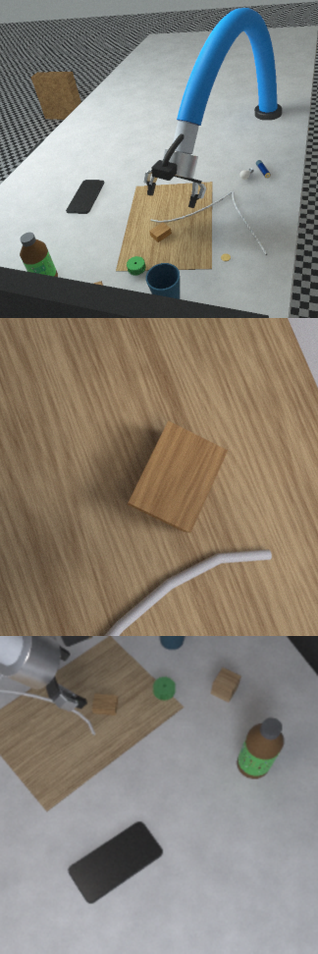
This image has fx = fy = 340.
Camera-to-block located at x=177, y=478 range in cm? 15.4
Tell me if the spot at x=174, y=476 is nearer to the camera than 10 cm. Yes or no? No
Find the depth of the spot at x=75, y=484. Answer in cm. 16.6
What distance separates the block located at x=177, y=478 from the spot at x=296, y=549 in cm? 7.4
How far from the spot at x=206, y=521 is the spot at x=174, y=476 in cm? 3.3
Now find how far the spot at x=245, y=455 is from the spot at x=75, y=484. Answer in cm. 8.7
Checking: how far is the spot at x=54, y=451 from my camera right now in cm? 16.7
